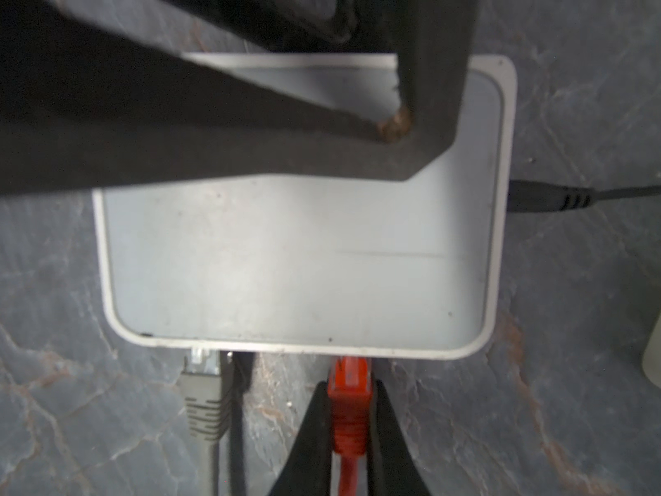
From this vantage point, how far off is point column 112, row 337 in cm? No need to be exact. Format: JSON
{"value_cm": 11}
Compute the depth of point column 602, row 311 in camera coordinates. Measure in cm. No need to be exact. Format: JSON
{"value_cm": 9}
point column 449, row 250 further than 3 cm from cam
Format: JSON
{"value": true}
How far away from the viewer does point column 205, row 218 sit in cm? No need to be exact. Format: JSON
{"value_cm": 8}
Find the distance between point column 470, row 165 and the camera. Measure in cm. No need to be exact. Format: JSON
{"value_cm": 7}
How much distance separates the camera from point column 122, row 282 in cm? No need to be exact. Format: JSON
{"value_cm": 8}
